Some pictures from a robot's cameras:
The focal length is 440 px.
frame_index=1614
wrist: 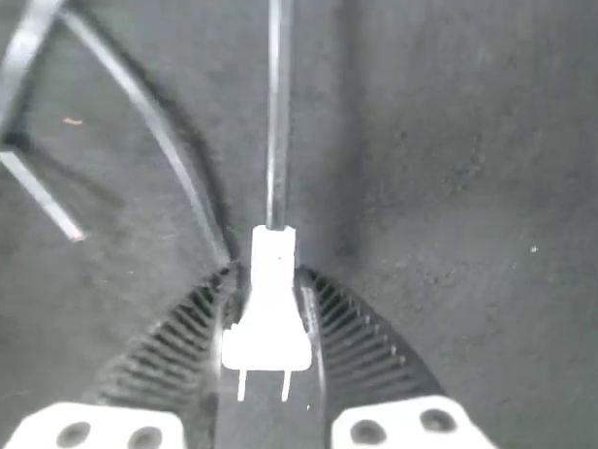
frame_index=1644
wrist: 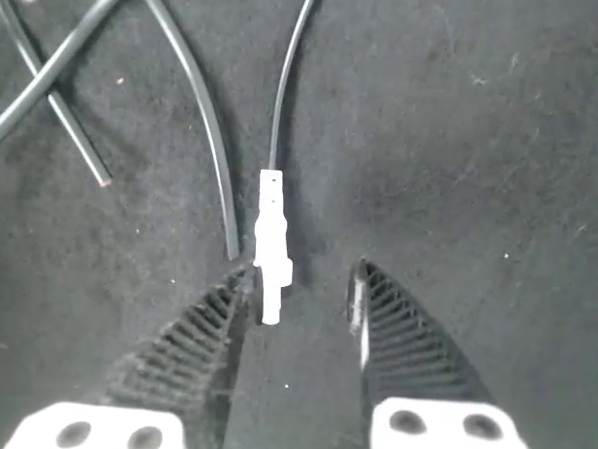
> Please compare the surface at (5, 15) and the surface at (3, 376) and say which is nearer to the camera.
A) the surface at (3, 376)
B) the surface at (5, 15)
B)
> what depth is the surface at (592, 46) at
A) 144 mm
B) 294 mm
A)
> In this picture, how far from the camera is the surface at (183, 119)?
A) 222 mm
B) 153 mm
B)
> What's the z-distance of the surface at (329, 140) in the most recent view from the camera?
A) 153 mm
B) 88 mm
A)
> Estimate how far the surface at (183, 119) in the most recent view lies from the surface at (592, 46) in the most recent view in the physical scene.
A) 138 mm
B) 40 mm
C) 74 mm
A)
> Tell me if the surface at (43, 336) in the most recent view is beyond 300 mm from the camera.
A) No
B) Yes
A)
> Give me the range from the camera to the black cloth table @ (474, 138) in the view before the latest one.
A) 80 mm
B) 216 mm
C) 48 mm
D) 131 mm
D)
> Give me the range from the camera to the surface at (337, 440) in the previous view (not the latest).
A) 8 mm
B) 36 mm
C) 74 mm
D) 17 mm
C)
